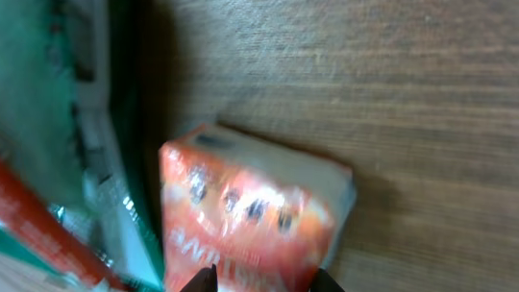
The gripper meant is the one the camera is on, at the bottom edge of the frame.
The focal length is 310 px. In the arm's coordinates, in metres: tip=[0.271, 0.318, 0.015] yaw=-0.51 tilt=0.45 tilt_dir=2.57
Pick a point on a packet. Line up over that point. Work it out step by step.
Packet: at (259, 198)
Going straight down, the gripper lands at: (262, 282)
Error right in the picture ≈ 0.002 m
Error up in the picture ≈ 0.032 m
Picture right, in the arm's axes = (cos(yaw), sin(yaw)) = (cos(-0.51), sin(-0.51)) = (0.873, -0.488)
Picture up, in the arm's axes = (-sin(yaw), cos(yaw)) = (0.488, 0.873)
Move = error right · picture right + error up · picture up = 0.002 · (0.873, -0.488) + 0.032 · (0.488, 0.873) = (0.017, 0.027) m
Target = tip + move = (0.271, 0.318) + (0.017, 0.027) = (0.288, 0.345) m
Length of the move = √(0.017² + 0.027²) = 0.032 m
Lined up before the move (within 0.02 m)? 0.032 ≥ 0.02, so no
